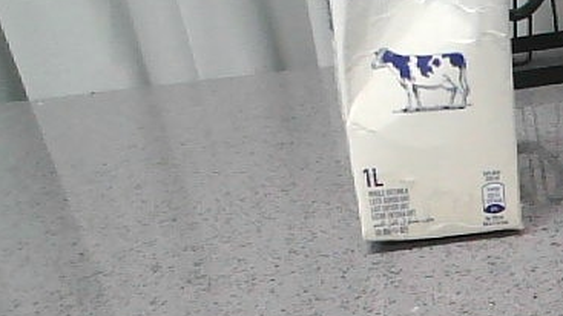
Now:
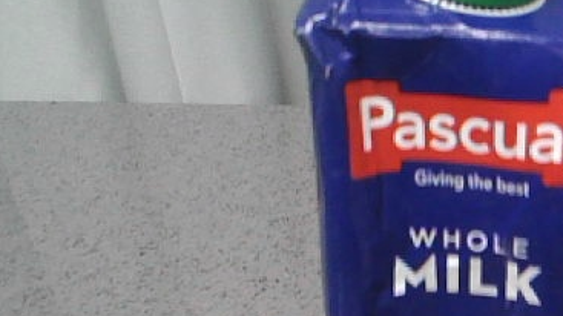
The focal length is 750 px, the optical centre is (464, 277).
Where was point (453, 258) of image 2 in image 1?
out of view
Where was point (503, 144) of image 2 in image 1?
out of view
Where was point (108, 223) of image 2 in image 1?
[152, 136]
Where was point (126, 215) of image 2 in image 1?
[166, 132]
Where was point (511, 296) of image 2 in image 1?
out of view
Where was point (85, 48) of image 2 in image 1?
[116, 43]
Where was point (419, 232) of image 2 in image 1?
out of view
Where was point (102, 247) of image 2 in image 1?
[150, 147]
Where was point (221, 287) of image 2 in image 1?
[249, 151]
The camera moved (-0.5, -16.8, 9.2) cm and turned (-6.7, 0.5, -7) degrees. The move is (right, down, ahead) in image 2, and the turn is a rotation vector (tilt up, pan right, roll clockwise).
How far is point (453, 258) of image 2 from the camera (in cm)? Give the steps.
Match in image 1: out of view, so can't triangulate
Depth by eye ~ 17.3 cm
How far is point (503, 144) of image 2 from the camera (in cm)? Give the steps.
Match in image 1: out of view, so can't triangulate
Depth by eye ~ 15.6 cm
